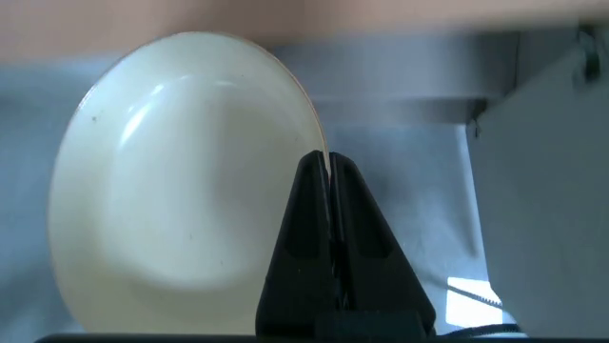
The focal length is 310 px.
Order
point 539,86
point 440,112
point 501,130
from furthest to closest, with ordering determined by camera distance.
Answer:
point 440,112, point 501,130, point 539,86

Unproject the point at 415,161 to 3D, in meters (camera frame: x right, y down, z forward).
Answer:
(0.325, -0.025, 0.907)

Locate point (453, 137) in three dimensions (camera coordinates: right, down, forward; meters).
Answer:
(0.421, -0.091, 0.875)

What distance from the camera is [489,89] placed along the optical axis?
1.590ft

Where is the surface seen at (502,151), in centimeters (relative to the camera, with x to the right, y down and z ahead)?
(29.4, -2.7, 45.8)

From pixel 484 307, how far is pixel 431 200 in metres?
0.324

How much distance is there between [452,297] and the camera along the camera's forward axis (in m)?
0.883

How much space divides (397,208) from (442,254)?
0.179 m

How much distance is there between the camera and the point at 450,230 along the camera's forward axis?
876 millimetres

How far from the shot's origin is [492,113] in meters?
0.487

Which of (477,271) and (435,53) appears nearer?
(435,53)

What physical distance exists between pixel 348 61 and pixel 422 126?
1.440ft

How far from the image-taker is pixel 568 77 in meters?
0.275

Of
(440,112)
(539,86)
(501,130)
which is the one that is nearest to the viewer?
(539,86)

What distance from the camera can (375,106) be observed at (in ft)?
2.640

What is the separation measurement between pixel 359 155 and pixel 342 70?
43.2cm

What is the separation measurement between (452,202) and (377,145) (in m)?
0.265

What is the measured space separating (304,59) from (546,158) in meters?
0.405

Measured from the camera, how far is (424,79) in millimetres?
516

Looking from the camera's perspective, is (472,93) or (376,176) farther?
(376,176)

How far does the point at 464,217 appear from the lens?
86.6cm

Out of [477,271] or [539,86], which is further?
[477,271]

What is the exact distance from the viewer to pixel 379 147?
93.9cm
